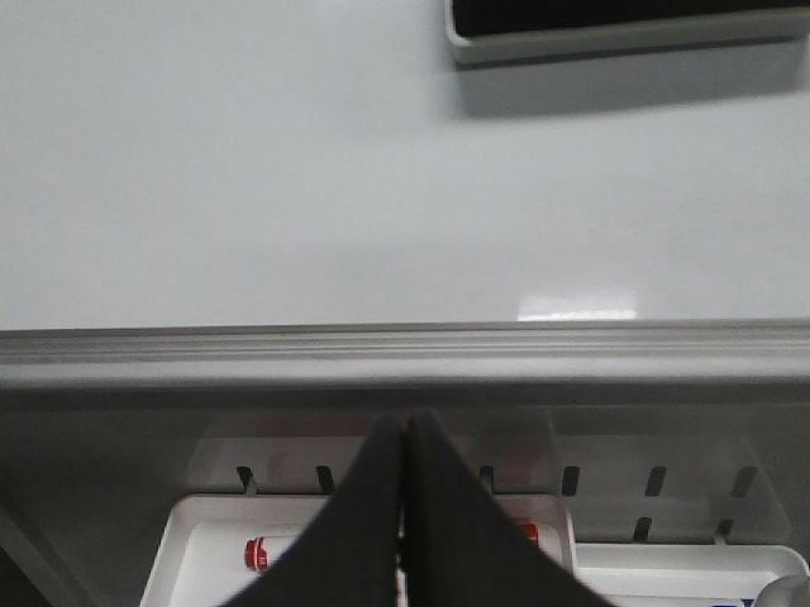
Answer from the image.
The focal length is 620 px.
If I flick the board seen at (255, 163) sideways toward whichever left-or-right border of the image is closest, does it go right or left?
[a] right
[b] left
[b] left
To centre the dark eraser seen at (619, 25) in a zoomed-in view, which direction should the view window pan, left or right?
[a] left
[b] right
[b] right
